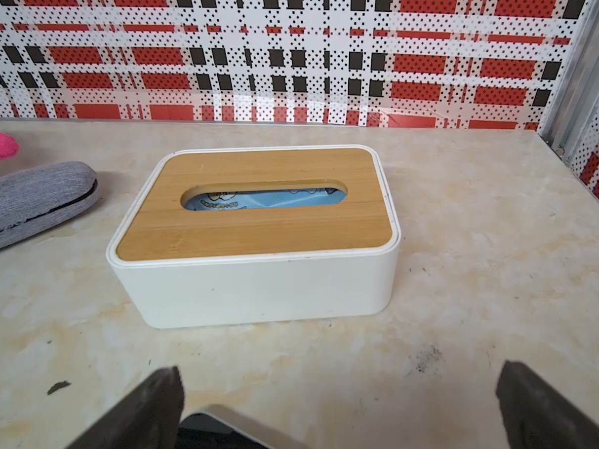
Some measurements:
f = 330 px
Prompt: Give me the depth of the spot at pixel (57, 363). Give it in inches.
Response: 9.3 in

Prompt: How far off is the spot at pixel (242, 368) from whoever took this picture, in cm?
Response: 22.1 cm

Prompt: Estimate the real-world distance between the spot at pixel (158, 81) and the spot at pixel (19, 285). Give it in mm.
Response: 328 mm

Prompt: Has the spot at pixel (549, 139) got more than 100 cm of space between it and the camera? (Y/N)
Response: N

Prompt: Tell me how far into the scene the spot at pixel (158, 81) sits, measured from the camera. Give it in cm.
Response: 50.6 cm

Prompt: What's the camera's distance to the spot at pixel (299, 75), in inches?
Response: 18.5 in

